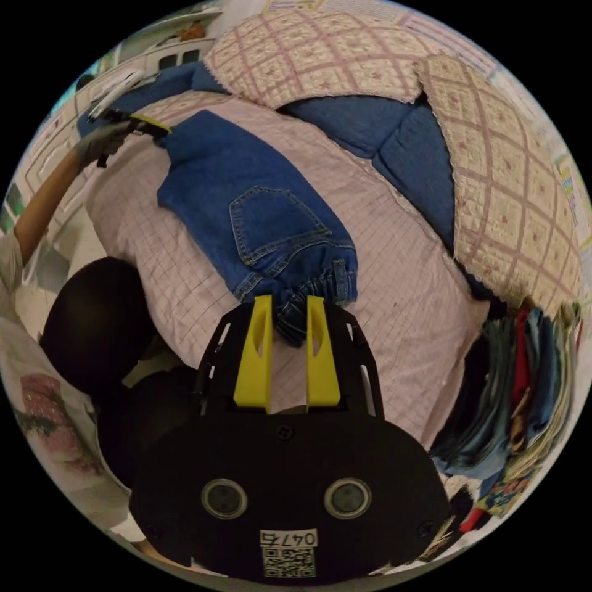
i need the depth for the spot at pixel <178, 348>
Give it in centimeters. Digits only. 22.6
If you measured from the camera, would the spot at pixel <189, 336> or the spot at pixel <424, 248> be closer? spot at pixel <189, 336>
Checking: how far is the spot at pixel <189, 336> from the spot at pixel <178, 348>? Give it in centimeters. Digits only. 3.4
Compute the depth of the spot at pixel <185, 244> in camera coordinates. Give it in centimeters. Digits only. 23.5
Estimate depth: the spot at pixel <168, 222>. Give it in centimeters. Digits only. 23.2
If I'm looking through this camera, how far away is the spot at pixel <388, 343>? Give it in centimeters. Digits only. 29.5
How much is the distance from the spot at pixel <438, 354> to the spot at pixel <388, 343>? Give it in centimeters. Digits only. 20.0
